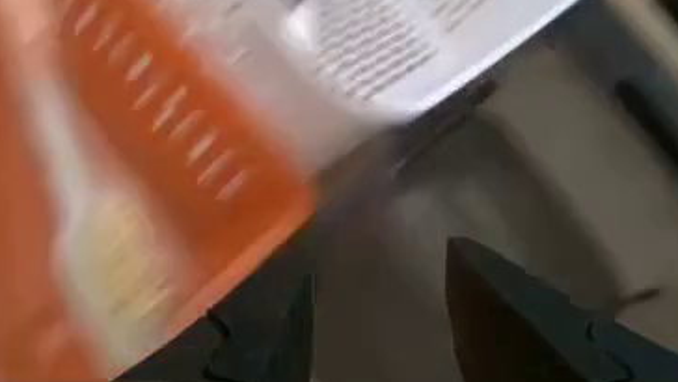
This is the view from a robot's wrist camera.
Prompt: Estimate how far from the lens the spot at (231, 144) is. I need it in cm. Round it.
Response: 16 cm.

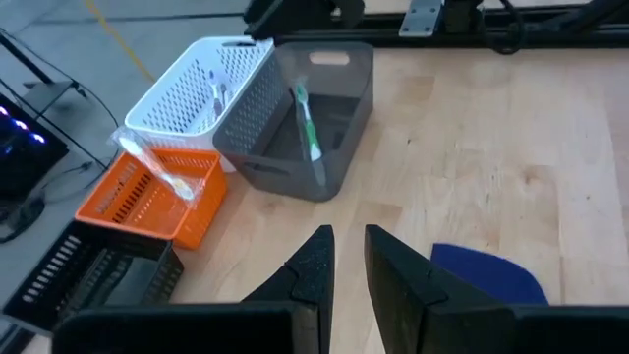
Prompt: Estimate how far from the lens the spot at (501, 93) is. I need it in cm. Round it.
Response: 39 cm.

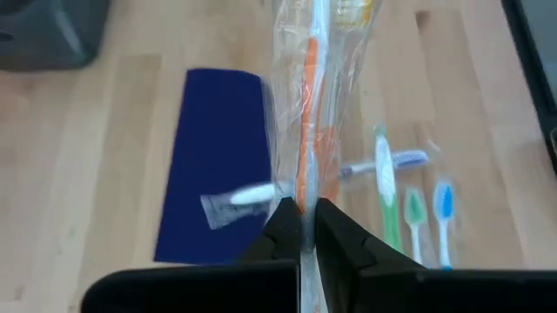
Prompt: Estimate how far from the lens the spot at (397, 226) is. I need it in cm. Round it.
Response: 23 cm.

